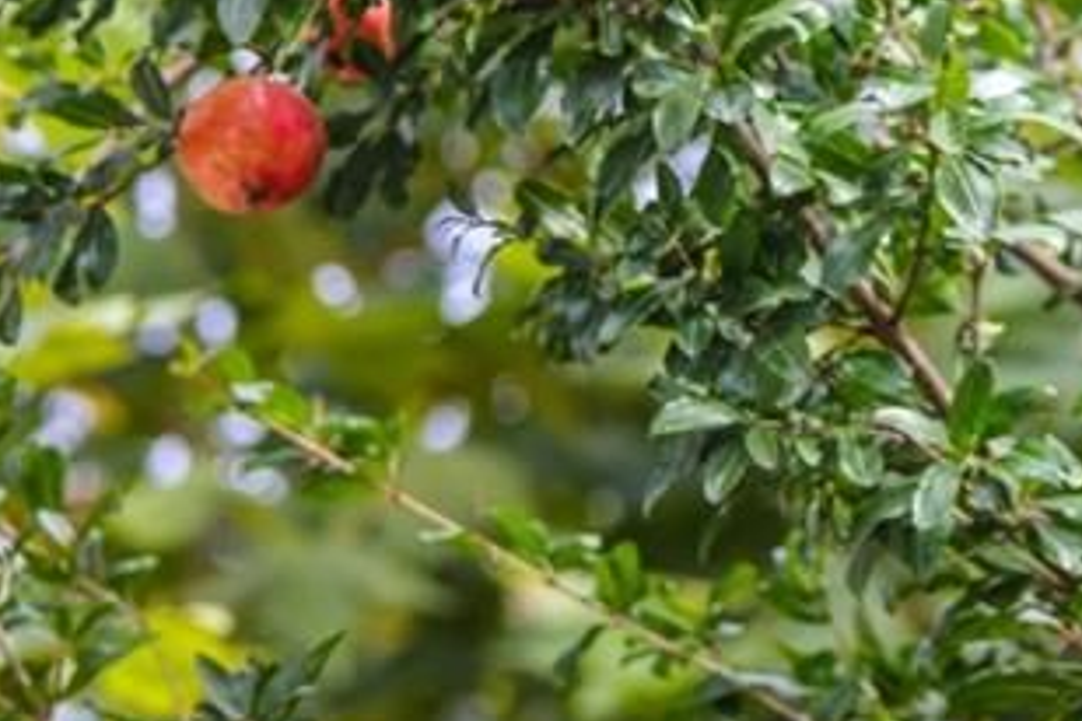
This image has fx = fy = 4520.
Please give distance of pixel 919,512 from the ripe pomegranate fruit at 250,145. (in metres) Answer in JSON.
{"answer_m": 0.41}
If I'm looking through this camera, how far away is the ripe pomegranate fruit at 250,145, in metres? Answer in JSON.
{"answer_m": 2.31}
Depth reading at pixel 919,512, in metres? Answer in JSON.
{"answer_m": 2.16}
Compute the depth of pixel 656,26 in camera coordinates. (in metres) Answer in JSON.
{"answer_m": 2.21}
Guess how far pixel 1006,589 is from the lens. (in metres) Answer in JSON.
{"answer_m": 2.28}
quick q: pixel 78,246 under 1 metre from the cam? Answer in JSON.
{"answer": false}
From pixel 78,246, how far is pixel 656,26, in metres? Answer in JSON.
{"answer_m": 0.35}
